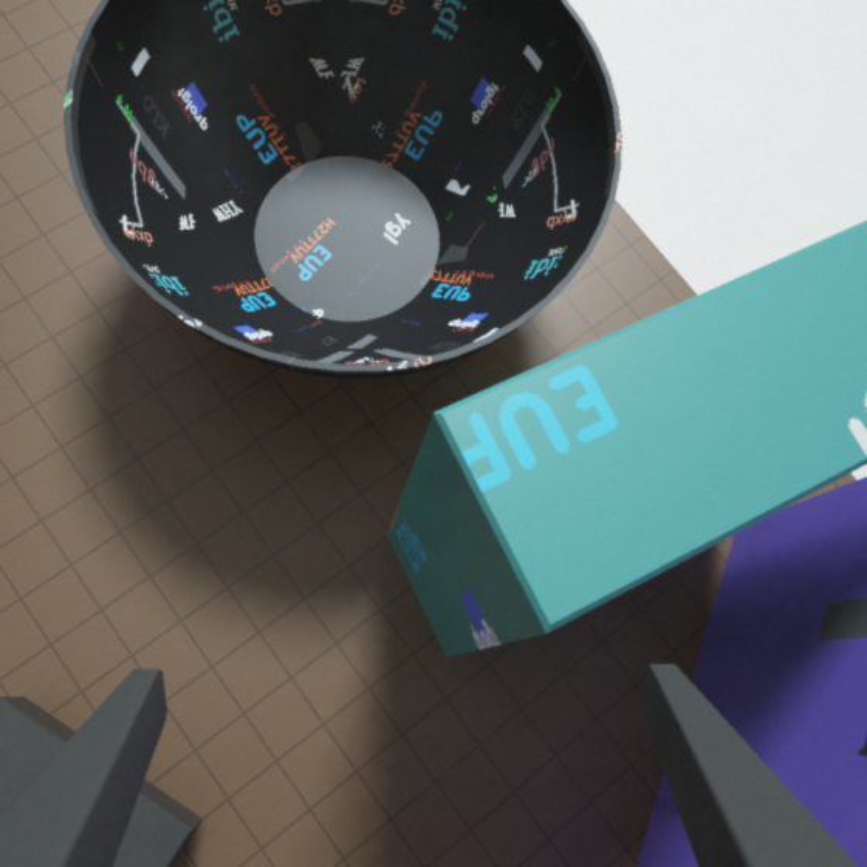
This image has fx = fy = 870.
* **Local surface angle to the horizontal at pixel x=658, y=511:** 0 degrees
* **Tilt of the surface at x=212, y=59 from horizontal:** 58 degrees
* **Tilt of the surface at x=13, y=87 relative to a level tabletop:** 0 degrees
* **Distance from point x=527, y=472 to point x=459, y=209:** 13.1 cm
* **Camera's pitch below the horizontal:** 73 degrees
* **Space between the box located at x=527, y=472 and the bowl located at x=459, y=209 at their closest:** 1.8 cm
